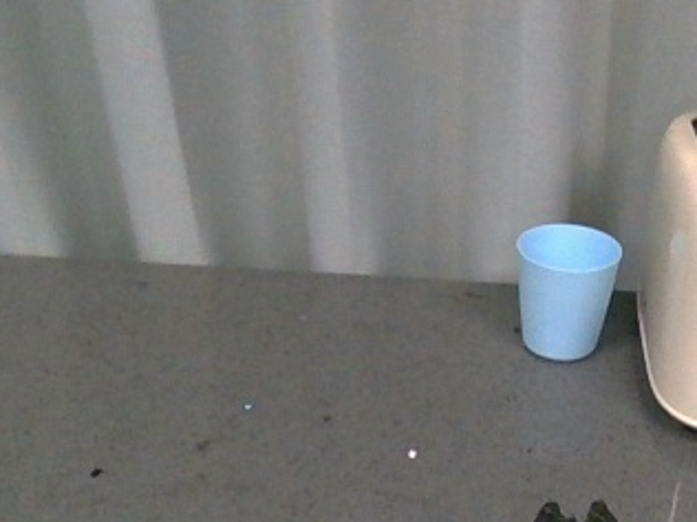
**From the camera, how far is the point at (27, 146) in centimetres?**
79.9 cm

**depth of the point at (473, 313)
Answer in centimetres.**
73.0 cm

**For the point at (479, 1) and the point at (464, 468), which is farther from the camera?**
the point at (479, 1)

**Compare the depth of the point at (380, 329) and the point at (7, 432). Which is farther?**
the point at (380, 329)

**how far away is the point at (27, 377) from the camera in this shot
Answer in centimetres.**
66.4 cm

**Between the point at (27, 377) and the point at (473, 313), how far is it in centimetres?**
34.0 cm

**How much is the distance from the point at (7, 432) to the point at (27, 146) in centimetres?**
28.8 cm

